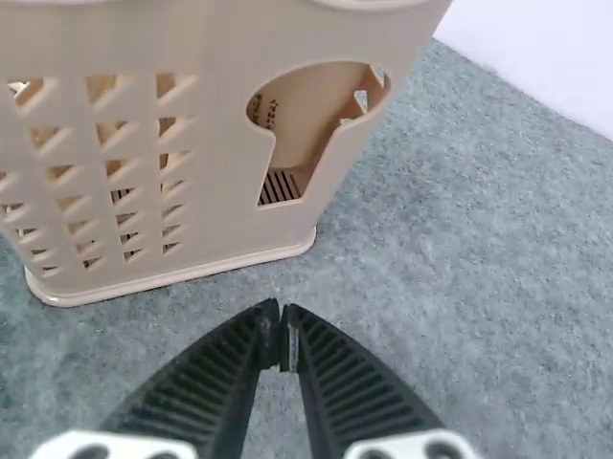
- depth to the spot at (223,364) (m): 0.10
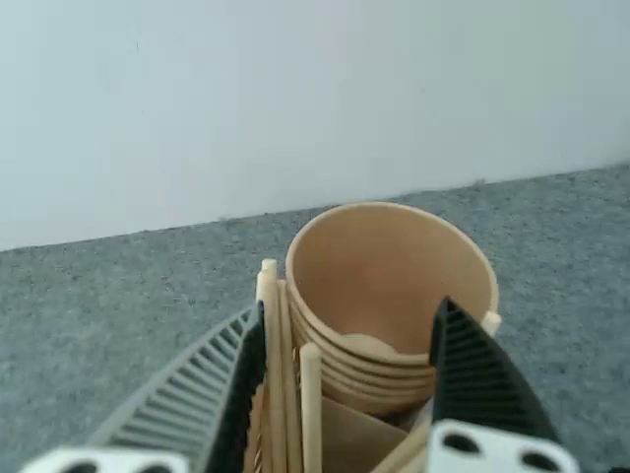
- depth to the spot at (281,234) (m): 0.42
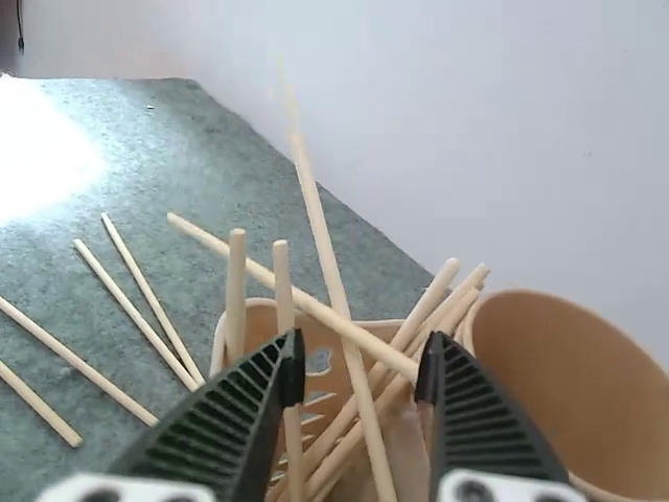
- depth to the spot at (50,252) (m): 0.34
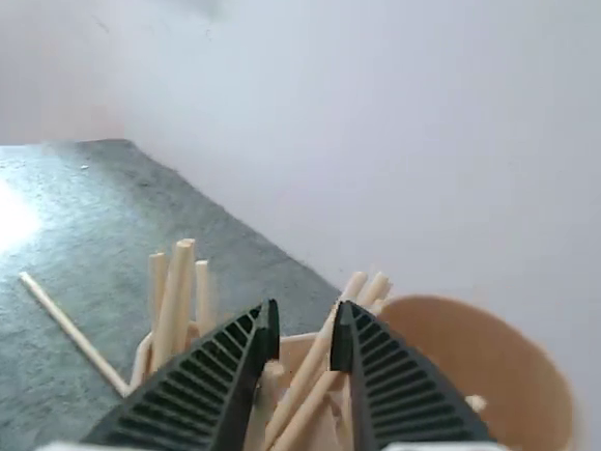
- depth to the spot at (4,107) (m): 1.03
